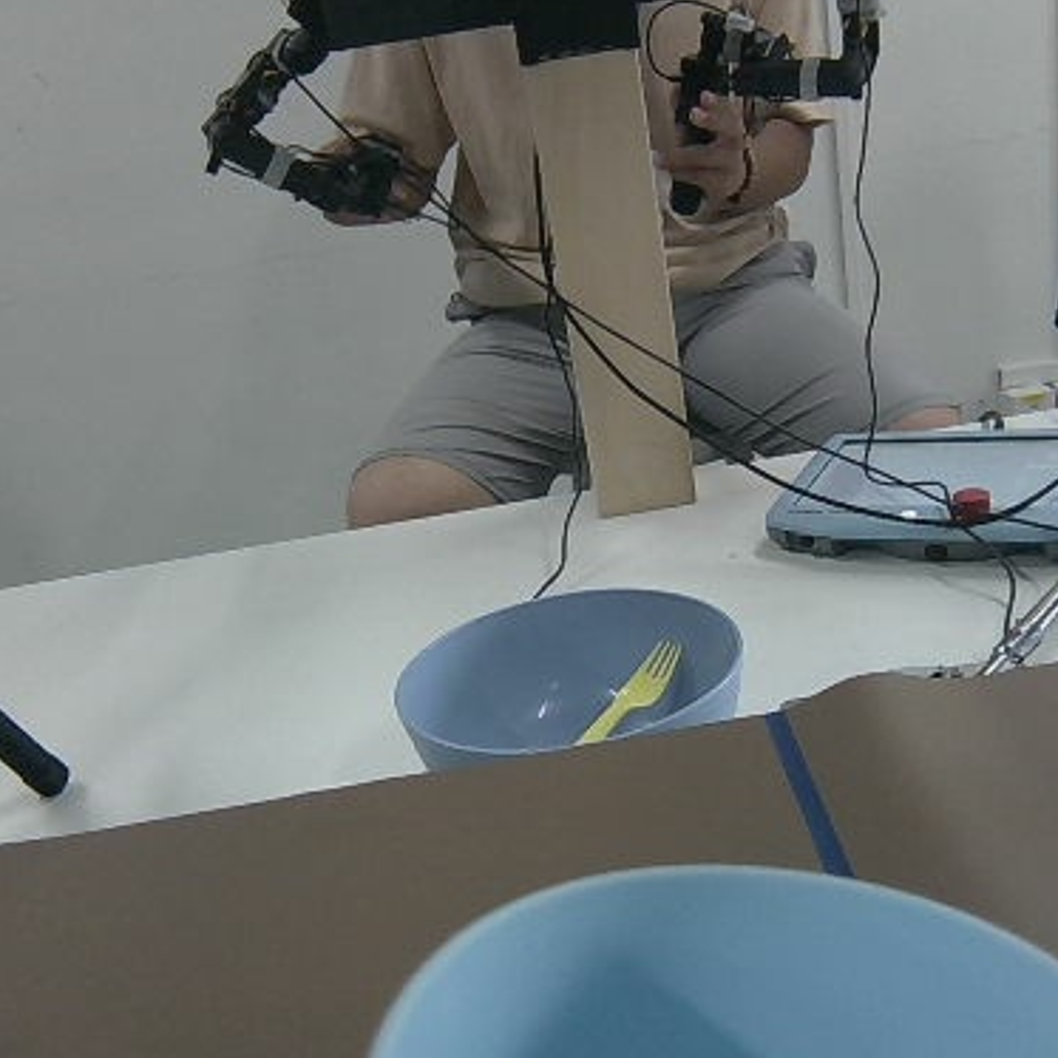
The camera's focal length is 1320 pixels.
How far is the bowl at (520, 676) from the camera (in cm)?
73.8
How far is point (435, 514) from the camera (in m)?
1.317
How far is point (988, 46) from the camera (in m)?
2.327
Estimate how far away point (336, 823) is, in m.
0.604
